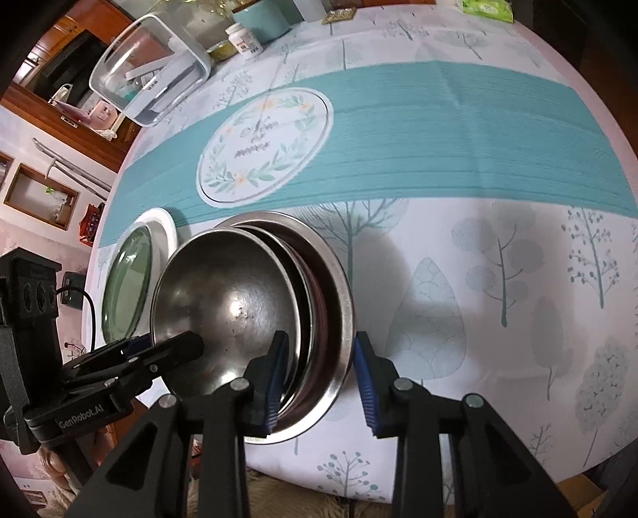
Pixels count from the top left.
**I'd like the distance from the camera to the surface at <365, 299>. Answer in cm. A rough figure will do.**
Roughly 18 centimetres.

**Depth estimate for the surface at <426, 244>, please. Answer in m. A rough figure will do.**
Around 0.17 metres.

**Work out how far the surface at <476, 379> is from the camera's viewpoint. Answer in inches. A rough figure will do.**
It's about 5 inches away.

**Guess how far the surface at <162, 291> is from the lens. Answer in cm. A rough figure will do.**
Maybe 14 centimetres.

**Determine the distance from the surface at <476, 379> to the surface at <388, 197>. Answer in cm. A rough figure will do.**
Roughly 16 centimetres in a straight line.

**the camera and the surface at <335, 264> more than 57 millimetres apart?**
yes

